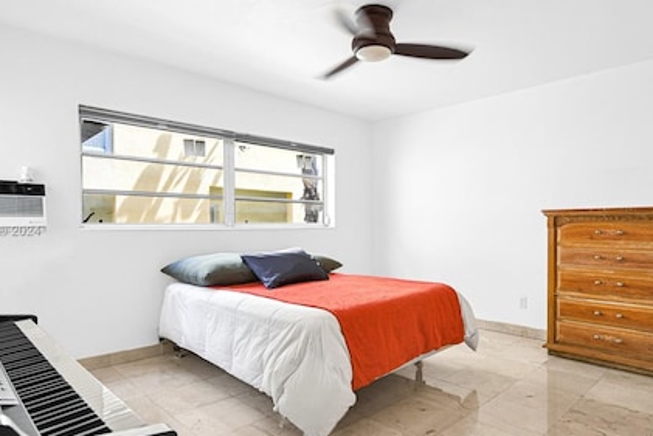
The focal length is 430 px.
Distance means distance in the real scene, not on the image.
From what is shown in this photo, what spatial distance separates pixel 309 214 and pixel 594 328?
3144 mm

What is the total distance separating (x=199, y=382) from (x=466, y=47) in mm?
2906

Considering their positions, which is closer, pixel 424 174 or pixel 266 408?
pixel 266 408

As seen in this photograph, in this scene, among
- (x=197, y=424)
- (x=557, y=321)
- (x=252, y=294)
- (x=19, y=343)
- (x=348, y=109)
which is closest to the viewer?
(x=19, y=343)

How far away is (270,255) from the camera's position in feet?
12.1

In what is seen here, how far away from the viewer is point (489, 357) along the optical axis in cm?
359

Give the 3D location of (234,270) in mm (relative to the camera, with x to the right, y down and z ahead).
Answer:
(-724, 424, 3420)

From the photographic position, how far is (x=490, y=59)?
3571 mm

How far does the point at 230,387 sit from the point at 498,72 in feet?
11.3

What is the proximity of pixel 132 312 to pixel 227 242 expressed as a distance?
41.1 inches

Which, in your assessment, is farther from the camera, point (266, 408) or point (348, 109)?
point (348, 109)

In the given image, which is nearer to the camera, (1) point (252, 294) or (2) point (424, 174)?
(1) point (252, 294)

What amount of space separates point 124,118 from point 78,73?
1.47 ft

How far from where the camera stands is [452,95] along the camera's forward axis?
179 inches

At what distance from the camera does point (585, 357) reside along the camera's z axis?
340 centimetres

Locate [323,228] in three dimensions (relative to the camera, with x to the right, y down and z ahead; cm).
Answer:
(-3, 13, 508)

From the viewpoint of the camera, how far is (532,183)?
4222 millimetres

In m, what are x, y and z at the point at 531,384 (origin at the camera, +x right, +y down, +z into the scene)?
(1.46, 1.19, 2.98)

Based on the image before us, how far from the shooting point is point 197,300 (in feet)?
10.3

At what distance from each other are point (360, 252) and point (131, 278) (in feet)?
9.35

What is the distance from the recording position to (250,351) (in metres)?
2.50

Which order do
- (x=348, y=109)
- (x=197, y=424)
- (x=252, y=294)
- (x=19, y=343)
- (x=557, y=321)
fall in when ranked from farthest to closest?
(x=348, y=109) → (x=557, y=321) → (x=252, y=294) → (x=197, y=424) → (x=19, y=343)

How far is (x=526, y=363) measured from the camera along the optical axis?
3412 millimetres
